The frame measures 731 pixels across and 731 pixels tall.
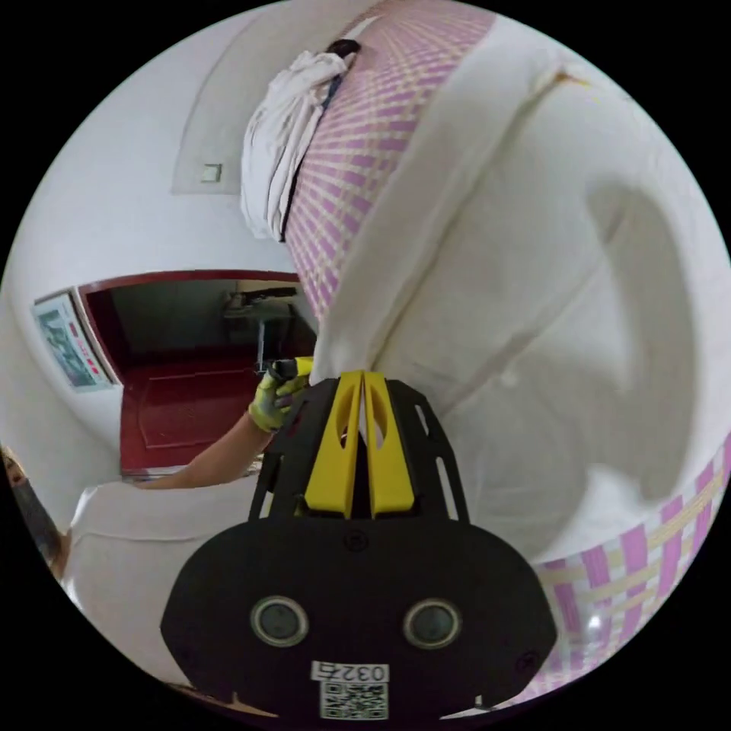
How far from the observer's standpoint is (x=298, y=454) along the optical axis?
0.072 meters

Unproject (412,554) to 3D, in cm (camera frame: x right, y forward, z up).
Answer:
(1.1, 4.0, -4.4)

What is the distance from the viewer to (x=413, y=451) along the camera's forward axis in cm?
7.5

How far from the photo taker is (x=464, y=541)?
42 mm

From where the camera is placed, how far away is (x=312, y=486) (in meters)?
0.062

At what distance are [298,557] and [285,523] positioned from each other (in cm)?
1.0

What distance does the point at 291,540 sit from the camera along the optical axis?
4.2 centimetres

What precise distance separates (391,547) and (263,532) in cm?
3.3

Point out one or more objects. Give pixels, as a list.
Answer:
- red door (175, 403)
- white shirt (533, 289)

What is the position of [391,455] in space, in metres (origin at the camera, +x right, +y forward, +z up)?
(0.009, 0.073, -0.029)

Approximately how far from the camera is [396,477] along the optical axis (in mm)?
66

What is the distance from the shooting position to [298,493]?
0.194 ft

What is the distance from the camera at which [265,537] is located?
42 mm

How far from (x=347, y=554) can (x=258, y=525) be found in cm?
2.5
